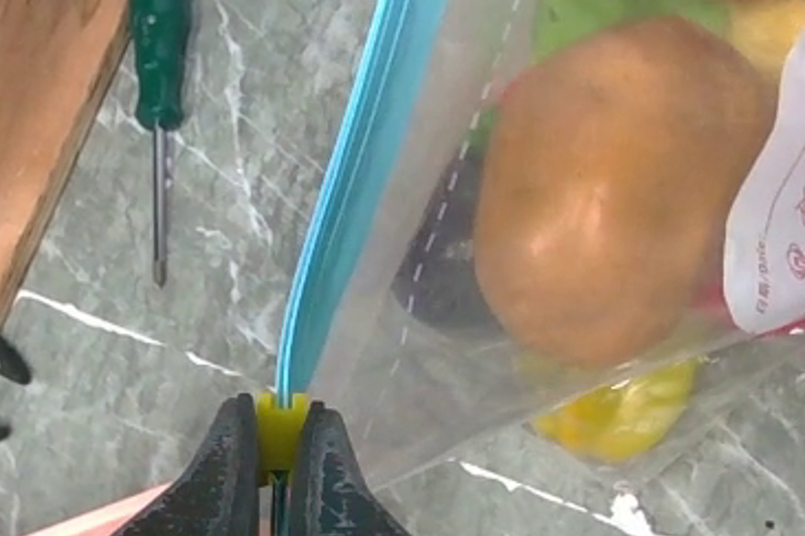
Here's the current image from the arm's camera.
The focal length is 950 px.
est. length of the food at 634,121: 8.4 cm
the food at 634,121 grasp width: 5.8 cm
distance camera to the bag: 21.5 cm
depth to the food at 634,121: 21.6 cm
